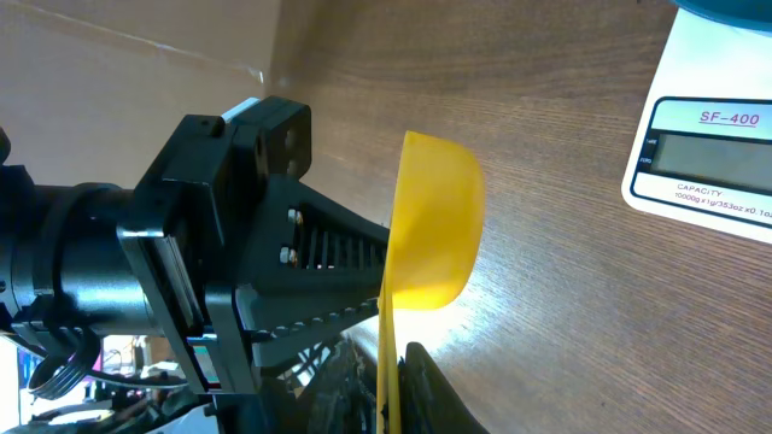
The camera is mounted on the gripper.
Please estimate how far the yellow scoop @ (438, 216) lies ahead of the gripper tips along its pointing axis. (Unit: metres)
0.044 m
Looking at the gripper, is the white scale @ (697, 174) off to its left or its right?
right
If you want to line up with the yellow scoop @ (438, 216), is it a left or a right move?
right
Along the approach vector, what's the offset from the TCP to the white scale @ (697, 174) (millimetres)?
122 mm
